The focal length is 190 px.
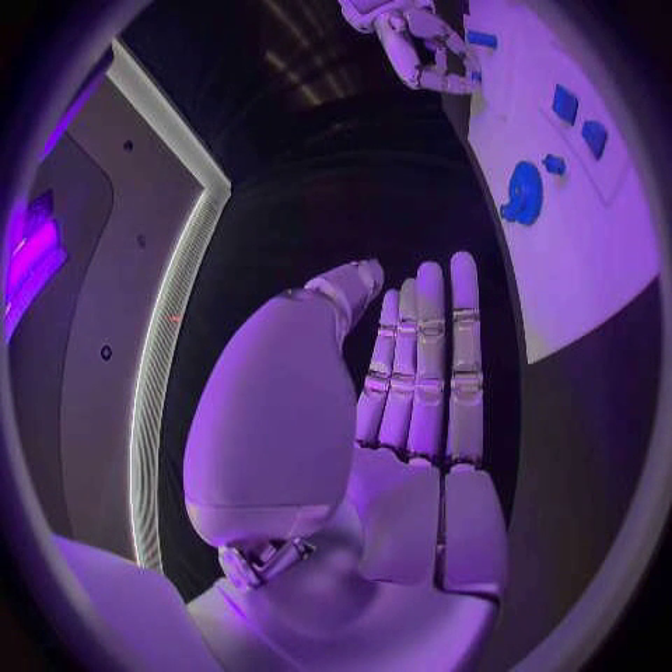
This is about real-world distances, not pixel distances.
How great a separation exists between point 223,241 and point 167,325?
601 mm

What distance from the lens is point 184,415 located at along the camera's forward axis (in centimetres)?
87.3

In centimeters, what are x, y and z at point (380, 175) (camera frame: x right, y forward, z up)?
(19.4, 74.4, 59.0)

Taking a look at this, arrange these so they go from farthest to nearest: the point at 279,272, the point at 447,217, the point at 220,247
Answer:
the point at 220,247, the point at 279,272, the point at 447,217

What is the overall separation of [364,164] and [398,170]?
17.7 cm

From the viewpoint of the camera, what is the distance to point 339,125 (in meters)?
0.887

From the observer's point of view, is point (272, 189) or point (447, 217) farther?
point (272, 189)

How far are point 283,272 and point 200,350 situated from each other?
0.635 meters

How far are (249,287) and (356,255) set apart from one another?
539mm

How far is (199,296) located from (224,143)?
2.919 ft

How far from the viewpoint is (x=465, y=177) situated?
0.596 meters

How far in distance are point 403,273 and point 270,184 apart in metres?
0.990

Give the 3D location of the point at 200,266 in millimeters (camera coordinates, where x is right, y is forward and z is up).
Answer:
(-1000, 1135, 399)

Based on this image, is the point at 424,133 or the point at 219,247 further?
the point at 219,247

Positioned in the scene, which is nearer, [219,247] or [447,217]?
[447,217]

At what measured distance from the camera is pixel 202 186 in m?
1.096

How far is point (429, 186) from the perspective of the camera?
64.8cm

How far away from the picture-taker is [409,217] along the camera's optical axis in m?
0.651

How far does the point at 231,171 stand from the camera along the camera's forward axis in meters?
1.174

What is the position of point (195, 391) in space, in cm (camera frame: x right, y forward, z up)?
(-80.6, 87.4, -25.5)

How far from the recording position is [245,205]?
108.8 centimetres

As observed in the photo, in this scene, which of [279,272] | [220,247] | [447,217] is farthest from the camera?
[220,247]

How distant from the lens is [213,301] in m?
0.973
